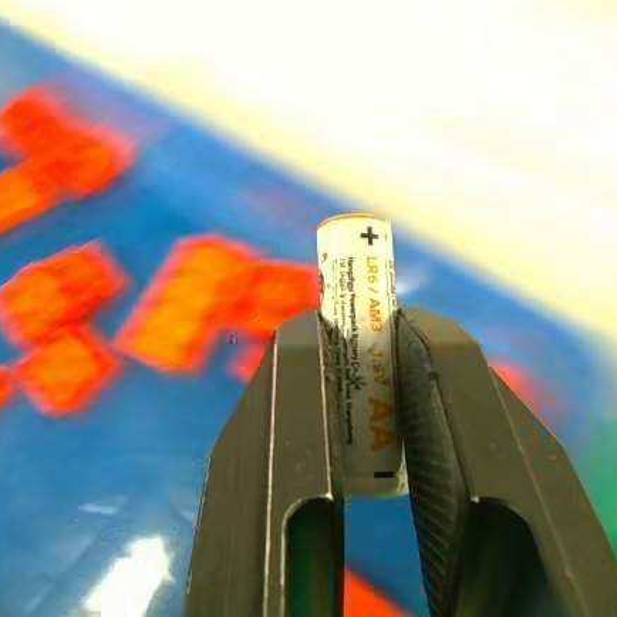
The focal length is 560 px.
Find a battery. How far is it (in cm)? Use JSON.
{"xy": [354, 240], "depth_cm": 9.9}
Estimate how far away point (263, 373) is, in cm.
7.5
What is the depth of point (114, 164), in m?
0.282
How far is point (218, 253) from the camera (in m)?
0.235
